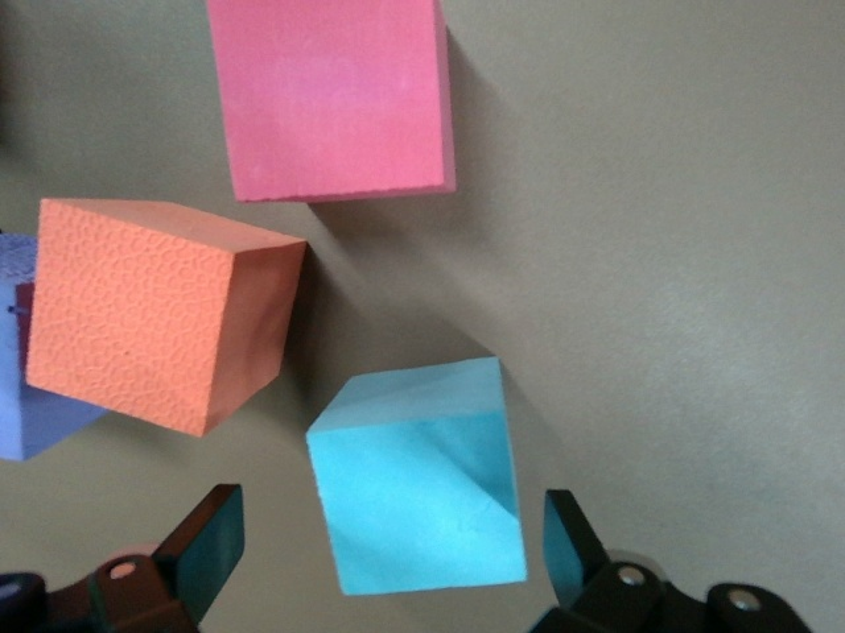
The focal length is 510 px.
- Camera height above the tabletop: 20 cm
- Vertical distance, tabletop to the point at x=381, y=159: 6 cm
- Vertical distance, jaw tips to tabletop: 6 cm
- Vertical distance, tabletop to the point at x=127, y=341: 6 cm
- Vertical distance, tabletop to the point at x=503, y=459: 6 cm
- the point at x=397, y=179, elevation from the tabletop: 6 cm
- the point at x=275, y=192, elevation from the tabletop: 6 cm
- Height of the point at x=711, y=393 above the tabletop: 0 cm
